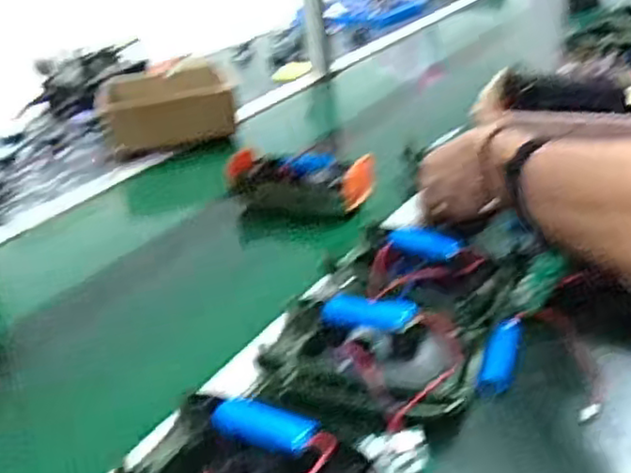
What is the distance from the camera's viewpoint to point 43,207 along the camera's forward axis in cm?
89.2

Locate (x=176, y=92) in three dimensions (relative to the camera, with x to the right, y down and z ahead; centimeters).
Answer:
(-23.8, -24.6, 113.9)

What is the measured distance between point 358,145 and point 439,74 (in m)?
0.96

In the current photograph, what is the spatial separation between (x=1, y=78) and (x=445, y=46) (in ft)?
4.50

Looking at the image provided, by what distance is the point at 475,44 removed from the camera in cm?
223.5

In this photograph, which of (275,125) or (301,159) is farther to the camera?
(275,125)

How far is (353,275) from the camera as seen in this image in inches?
23.53

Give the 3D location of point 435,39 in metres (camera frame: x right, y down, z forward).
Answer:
(0.382, -0.628, 2.131)

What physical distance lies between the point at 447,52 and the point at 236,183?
1.60 m

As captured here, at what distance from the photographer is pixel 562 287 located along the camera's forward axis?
0.53 meters

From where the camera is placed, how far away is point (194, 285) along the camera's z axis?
82.0 cm

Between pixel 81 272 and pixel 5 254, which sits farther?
pixel 81 272

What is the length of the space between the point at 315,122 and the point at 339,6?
0.86 meters

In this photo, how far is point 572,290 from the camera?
0.53 meters

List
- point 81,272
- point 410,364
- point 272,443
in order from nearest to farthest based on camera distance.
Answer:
point 272,443
point 410,364
point 81,272

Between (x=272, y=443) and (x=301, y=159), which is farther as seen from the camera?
(x=301, y=159)

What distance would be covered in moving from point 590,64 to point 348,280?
77.4 cm

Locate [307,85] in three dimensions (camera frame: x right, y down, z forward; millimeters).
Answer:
(-15, -288, 1277)

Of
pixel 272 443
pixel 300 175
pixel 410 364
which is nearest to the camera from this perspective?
pixel 272 443

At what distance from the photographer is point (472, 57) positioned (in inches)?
88.31

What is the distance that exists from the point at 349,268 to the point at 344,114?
0.76 metres

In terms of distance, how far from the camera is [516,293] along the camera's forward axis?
0.56 m

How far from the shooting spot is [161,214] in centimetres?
102.0
